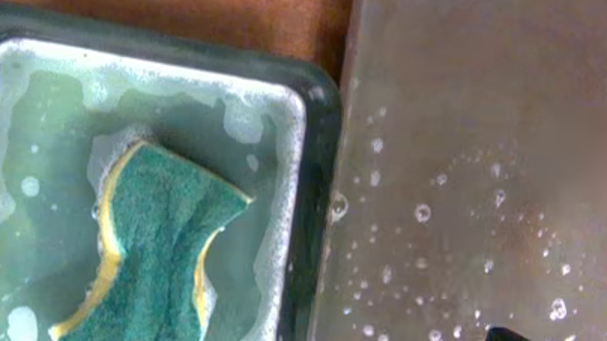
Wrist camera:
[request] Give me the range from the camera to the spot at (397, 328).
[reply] The camera is 31.2 centimeters from the spot at (397, 328).
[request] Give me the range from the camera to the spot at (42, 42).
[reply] The camera is 24.1 centimeters from the spot at (42, 42).
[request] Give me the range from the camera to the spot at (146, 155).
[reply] The camera is 23.5 centimeters from the spot at (146, 155).
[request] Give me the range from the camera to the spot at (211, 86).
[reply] The camera is 26.9 centimeters from the spot at (211, 86).
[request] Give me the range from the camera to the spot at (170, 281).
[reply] The camera is 23.9 centimeters from the spot at (170, 281).
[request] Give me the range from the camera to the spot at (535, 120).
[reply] The camera is 34.7 centimeters from the spot at (535, 120).
